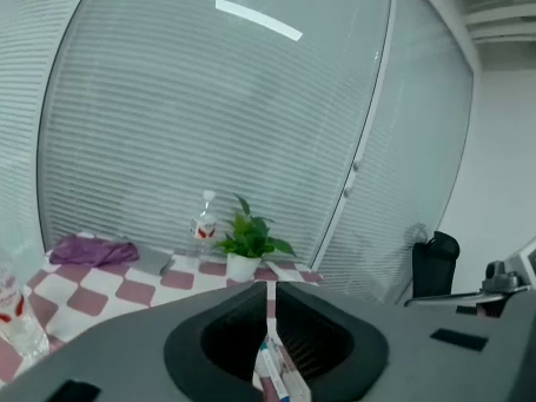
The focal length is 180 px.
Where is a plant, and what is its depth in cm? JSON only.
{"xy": [249, 241], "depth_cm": 45.7}
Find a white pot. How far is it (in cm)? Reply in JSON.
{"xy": [240, 268], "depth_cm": 46.9}
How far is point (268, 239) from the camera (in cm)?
51.1
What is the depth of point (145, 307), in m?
0.300
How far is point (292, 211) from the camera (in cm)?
64.5
